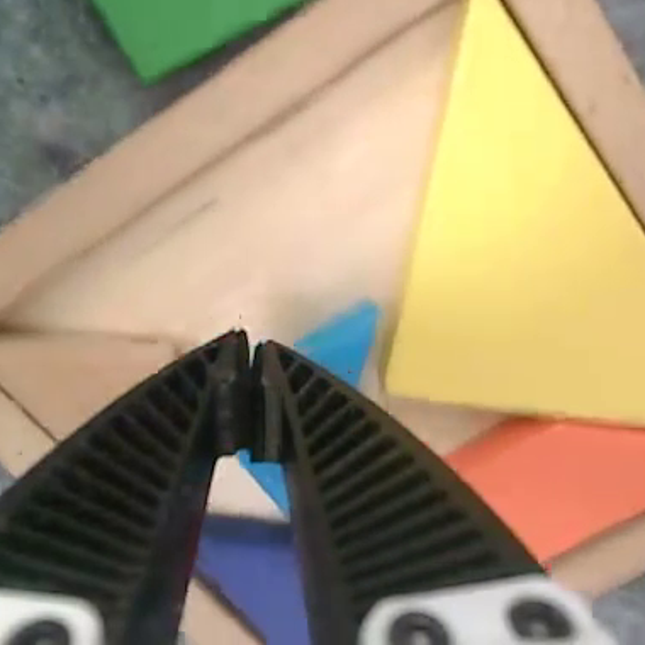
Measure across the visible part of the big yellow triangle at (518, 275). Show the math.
Physical span ≈ 4.7 cm
Edge pixels: (382, 360), (628, 207)
Span in pixels = √((628 - 382)² + (360 - 207)²) = 290 px
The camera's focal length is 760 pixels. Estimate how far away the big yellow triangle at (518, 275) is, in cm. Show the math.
Depth = focal length × physical span / span in pixels = 760 × 4.7 / 290 = 12.3 cm
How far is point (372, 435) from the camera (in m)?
0.10
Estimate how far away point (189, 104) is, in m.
0.12
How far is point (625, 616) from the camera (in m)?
0.16
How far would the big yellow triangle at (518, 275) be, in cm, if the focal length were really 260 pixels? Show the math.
Depth = focal length × physical span / span in pixels = 260 × 4.7 / 290 = 4.2 cm
